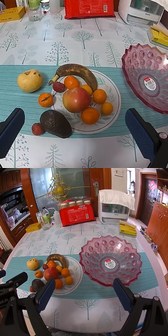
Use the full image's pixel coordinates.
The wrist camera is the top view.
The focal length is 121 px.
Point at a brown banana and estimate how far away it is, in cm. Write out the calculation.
Position in the image: (80, 72)
Edges: (55, 73), (96, 78)
Span in pixels = sqrt((96 - 55)**2 + (78 - 73)**2) = 41 px
True span ~ 12.2 cm
Depth = focal length * true span / span in pixels = 121 * 12.2 / 41 = 36.0 cm
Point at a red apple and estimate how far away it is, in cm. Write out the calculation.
Position in the image: (76, 100)
Edges: (64, 107), (87, 92)
Span in pixels = sqrt((87 - 64)**2 + (107 - 92)**2) = 27 px
True span ~ 6.7 cm
Depth = focal length * true span / span in pixels = 121 * 6.7 / 27 = 30.0 cm
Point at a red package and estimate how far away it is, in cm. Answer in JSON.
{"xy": [89, 3], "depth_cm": 54.0}
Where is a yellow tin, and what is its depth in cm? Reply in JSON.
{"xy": [9, 15], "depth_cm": 57.3}
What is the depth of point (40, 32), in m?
0.52
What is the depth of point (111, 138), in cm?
27.0
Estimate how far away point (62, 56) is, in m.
0.43
